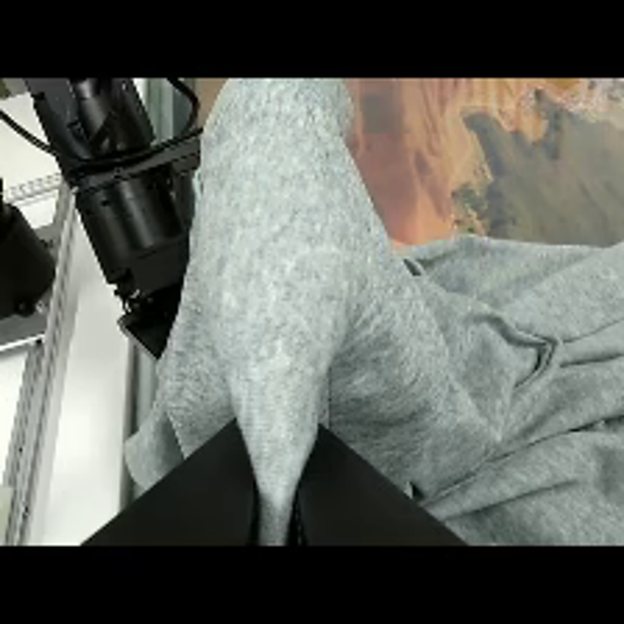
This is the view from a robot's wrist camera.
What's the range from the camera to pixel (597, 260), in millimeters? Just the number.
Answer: 527
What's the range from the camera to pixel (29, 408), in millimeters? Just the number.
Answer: 590
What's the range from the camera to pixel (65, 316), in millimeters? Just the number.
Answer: 666
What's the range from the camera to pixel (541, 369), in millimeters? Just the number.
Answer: 443
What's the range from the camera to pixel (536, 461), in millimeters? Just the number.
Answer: 415
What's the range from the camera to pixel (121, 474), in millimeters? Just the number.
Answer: 518
